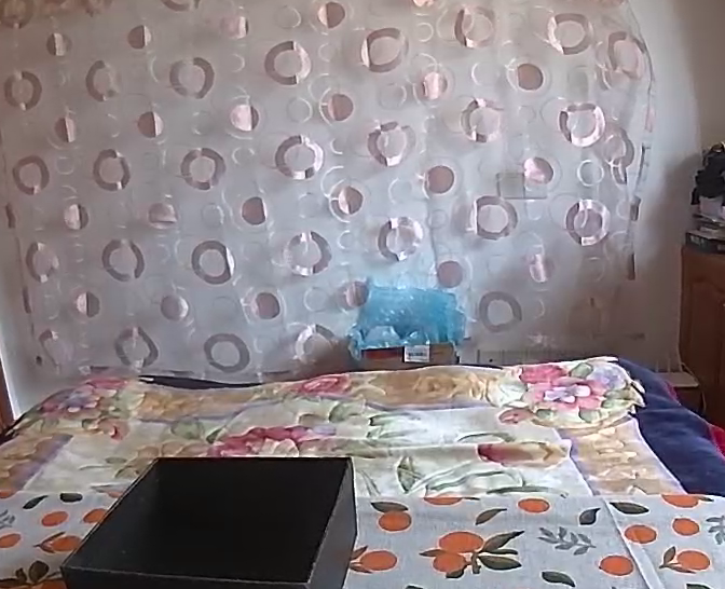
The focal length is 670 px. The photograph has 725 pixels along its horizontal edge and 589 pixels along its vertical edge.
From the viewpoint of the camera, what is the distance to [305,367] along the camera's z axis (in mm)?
2272

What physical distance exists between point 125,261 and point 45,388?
23.37 inches

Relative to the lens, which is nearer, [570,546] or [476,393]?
[570,546]

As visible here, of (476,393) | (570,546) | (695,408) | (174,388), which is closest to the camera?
(570,546)

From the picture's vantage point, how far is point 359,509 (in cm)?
42.6

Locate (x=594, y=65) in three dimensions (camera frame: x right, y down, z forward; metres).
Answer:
(0.779, -0.799, 2.059)

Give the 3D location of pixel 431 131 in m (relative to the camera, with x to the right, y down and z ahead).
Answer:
(0.228, -0.542, 2.141)

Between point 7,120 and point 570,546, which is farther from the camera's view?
point 7,120

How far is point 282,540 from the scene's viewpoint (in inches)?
14.74

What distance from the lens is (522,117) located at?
2106 millimetres

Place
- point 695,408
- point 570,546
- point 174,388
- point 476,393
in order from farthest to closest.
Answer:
point 695,408 → point 174,388 → point 476,393 → point 570,546

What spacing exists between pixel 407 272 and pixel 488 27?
88.5cm

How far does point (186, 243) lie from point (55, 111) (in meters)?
0.689

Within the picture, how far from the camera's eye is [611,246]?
84.36 inches

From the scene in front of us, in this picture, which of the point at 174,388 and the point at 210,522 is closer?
the point at 210,522

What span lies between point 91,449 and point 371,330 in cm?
112.2

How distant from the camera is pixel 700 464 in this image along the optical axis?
1051 millimetres

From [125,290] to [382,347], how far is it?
0.914m

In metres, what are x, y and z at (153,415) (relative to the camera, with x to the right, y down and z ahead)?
(-0.475, 0.268, 1.444)

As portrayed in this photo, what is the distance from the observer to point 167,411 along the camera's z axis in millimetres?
1462

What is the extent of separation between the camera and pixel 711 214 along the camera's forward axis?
6.617 feet

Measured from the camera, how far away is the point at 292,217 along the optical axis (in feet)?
7.202

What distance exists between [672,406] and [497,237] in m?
0.990
